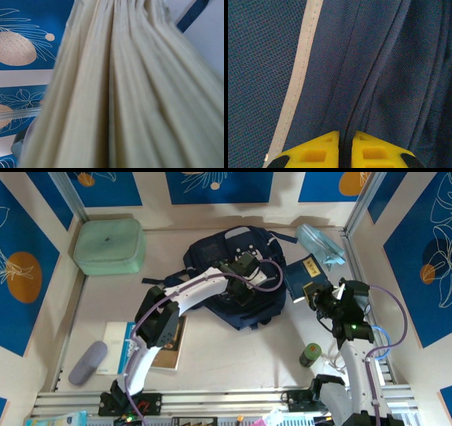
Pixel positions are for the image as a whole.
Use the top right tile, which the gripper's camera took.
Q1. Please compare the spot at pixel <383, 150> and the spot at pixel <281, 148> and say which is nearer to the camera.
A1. The spot at pixel <383, 150>

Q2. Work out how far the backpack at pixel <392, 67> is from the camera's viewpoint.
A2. 11.4 centimetres

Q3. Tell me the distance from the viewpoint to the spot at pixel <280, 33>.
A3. 10.8 centimetres

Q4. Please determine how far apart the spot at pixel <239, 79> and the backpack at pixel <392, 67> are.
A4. 11.4 centimetres

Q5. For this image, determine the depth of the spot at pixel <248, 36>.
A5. 10.8 centimetres

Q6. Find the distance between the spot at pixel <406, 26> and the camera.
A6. 11.3 centimetres

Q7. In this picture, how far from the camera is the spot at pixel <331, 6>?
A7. 10.4 centimetres

